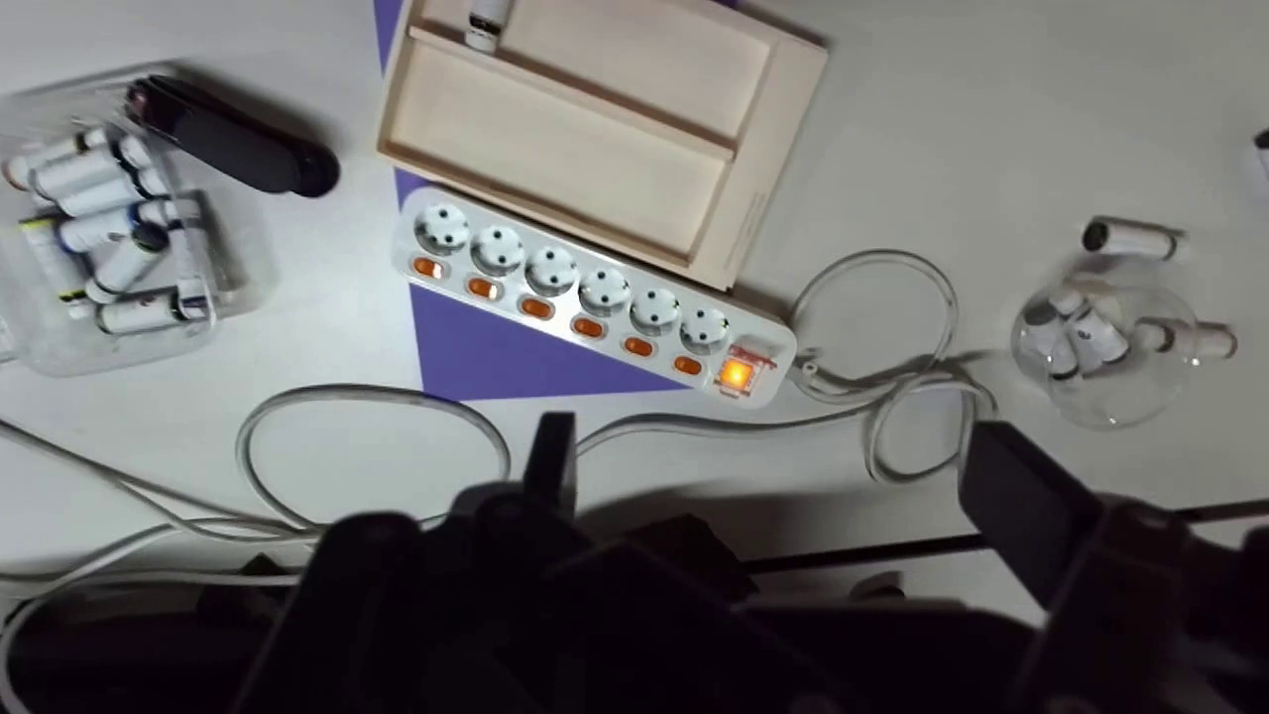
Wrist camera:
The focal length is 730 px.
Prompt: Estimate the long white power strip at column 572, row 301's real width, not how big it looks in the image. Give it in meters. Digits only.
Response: 0.07

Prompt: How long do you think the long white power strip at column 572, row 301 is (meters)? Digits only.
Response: 0.32

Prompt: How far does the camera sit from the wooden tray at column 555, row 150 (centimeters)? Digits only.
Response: 55

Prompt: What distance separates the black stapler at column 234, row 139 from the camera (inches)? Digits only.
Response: 20

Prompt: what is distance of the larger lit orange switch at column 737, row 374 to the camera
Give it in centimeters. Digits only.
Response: 57

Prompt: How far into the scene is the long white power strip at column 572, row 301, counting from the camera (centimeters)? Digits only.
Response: 55

